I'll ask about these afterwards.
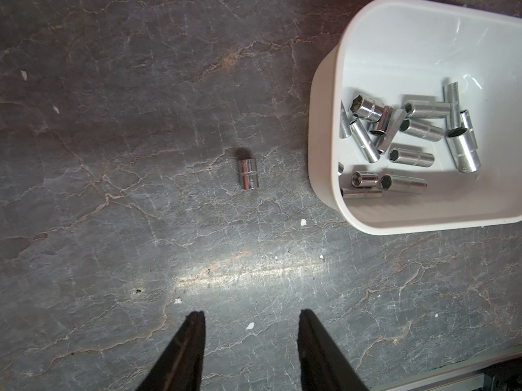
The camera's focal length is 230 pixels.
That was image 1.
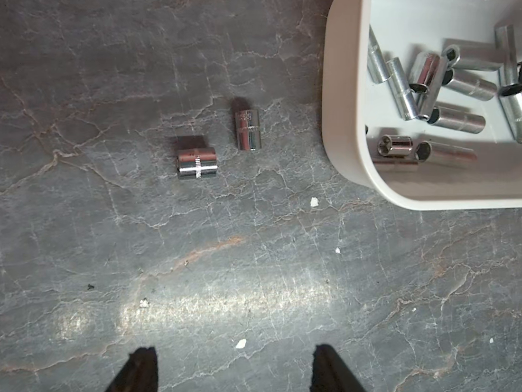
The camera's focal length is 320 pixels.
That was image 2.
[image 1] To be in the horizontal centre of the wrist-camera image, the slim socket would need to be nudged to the left.
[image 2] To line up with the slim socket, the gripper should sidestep right.
